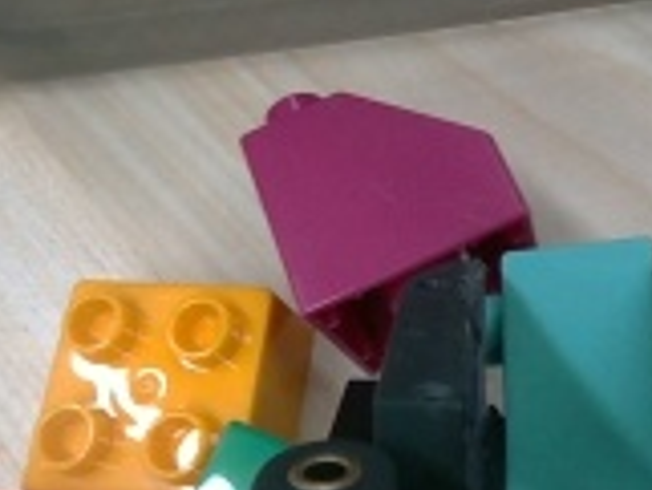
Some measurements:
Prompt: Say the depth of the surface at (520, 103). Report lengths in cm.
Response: about 15.0 cm

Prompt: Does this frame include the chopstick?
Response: no

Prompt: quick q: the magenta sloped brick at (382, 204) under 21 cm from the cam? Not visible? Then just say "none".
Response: yes

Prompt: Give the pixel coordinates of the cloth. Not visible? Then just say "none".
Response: none

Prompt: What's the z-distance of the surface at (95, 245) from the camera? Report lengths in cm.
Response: about 16.5 cm

